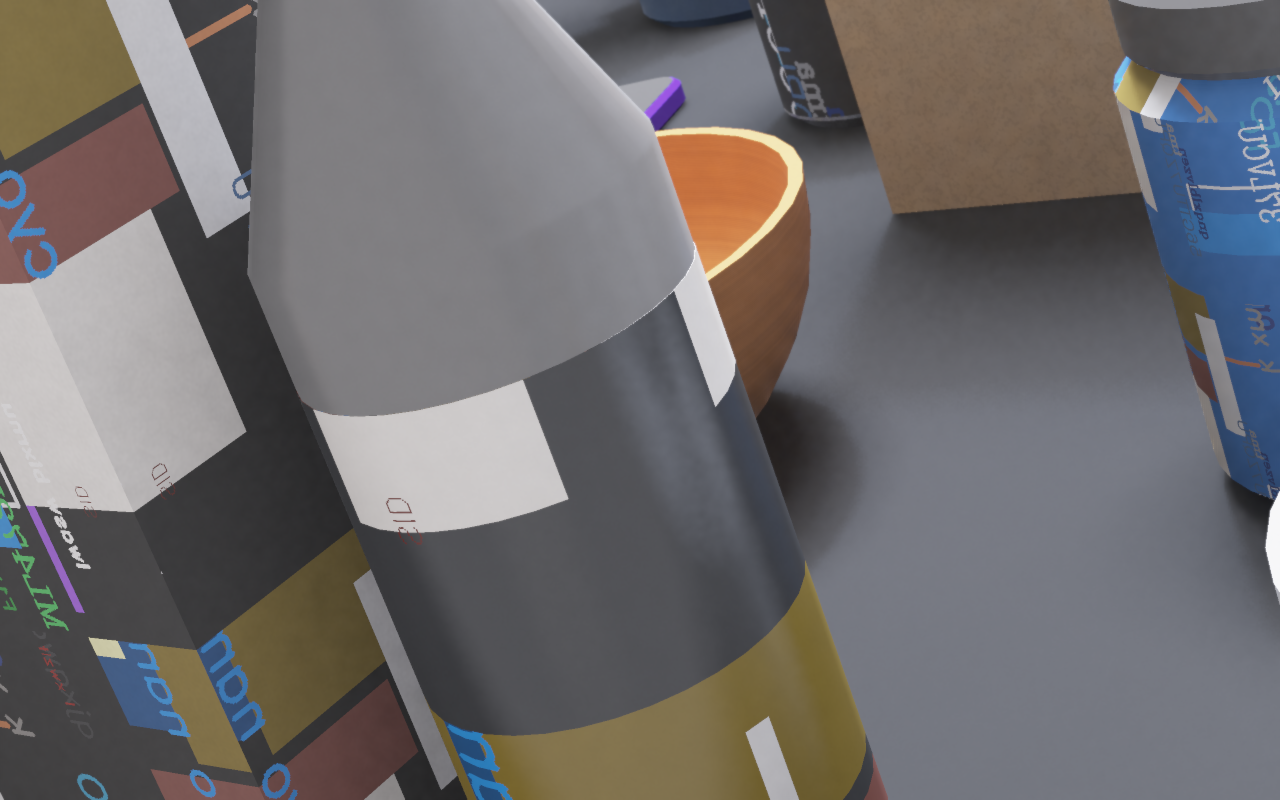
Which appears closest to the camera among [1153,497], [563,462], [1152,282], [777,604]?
[563,462]

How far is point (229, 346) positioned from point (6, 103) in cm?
4.8

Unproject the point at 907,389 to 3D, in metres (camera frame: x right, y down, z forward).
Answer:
(0.056, -0.002, 0.549)

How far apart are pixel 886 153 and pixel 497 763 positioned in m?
0.318

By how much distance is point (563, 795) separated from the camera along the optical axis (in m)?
0.349

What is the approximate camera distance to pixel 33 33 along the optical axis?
340 mm

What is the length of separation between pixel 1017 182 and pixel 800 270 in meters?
0.125

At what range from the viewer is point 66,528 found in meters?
0.365

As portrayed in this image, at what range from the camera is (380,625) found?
38.5cm

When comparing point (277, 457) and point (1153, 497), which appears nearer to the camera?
point (277, 457)

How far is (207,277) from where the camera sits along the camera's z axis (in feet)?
1.184

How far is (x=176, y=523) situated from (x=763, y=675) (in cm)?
8.3

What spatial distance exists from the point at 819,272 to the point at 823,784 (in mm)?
283

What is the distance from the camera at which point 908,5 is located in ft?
2.019

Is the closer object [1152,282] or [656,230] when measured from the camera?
[656,230]

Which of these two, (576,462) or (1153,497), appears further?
(1153,497)

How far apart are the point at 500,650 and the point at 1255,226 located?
149 mm

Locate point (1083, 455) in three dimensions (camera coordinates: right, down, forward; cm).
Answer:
(8.4, 1.0, 49.4)

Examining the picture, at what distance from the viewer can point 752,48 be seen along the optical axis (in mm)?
830

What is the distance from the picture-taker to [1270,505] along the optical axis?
1.487 feet

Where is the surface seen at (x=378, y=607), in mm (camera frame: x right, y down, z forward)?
(-38, 31, 385)

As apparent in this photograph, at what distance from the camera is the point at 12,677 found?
0.397 metres

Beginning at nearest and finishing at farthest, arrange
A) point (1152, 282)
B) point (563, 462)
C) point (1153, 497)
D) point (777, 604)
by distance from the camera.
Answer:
point (563, 462) → point (777, 604) → point (1153, 497) → point (1152, 282)
